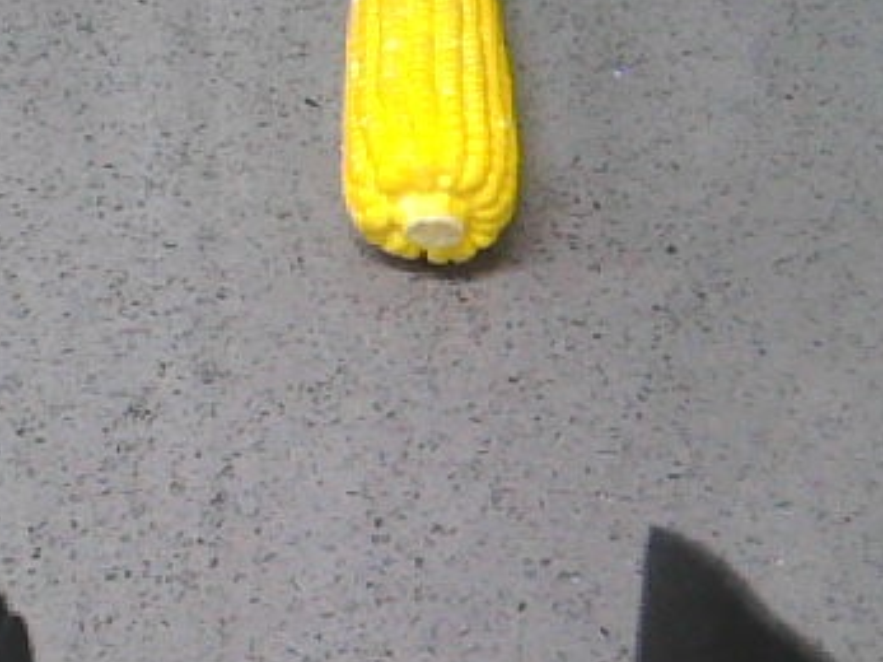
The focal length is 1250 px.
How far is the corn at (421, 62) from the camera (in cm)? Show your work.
Real size ≈ 4.8 cm
Opposite edges: (347, 62), (507, 62)
Size in the image = 507 − 347 = 160 px
Distance = focal length × real size ÷ size in the image = 1250 × 4.8 ÷ 160 = 37.5 cm
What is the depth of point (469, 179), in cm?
34.7
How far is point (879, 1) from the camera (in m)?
0.461
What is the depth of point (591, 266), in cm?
37.6
